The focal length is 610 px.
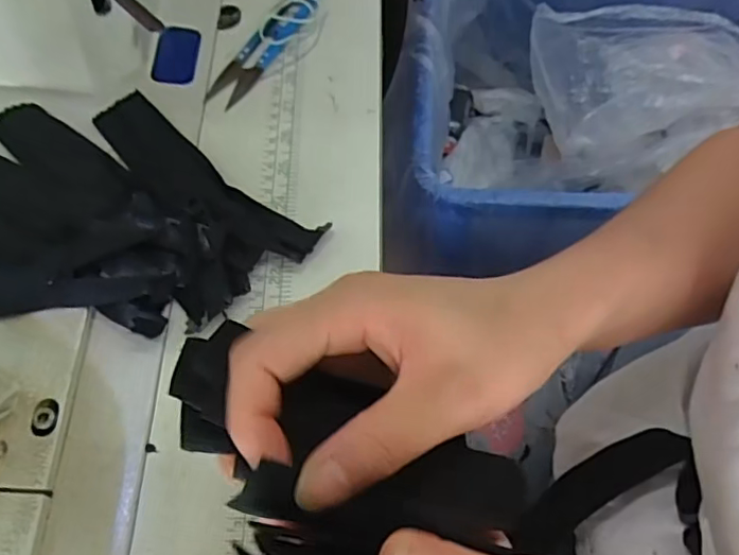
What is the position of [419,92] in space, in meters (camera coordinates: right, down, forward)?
(0.052, -0.194, 0.661)

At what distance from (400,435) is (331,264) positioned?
0.539ft

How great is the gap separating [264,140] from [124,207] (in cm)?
10.0

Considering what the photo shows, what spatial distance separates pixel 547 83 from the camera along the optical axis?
0.57 meters

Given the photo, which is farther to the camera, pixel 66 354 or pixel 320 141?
pixel 320 141

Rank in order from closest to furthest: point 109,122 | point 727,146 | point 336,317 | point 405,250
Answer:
point 336,317 < point 727,146 < point 109,122 < point 405,250

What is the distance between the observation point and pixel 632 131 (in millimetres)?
612

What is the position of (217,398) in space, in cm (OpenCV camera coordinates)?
(-5.1, 4.1, 20.0)

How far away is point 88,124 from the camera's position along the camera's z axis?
37.9 centimetres

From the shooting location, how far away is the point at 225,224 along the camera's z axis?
339 millimetres

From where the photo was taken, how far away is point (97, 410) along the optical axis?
0.977 ft

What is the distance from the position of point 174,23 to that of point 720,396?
40.7 cm

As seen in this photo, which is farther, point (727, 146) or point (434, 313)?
point (727, 146)

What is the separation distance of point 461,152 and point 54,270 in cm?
63.9

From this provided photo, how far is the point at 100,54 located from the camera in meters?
0.38

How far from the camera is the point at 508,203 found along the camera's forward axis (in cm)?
57.9

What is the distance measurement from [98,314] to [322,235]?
0.13 metres

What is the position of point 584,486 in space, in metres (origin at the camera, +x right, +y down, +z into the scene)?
(0.128, 0.125, 0.360)

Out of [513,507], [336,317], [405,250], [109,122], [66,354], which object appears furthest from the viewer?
[405,250]

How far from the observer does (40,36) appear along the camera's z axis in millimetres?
359

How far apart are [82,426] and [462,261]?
42.3 cm

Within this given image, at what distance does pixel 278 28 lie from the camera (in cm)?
42.9

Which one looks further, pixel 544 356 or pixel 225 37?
pixel 225 37
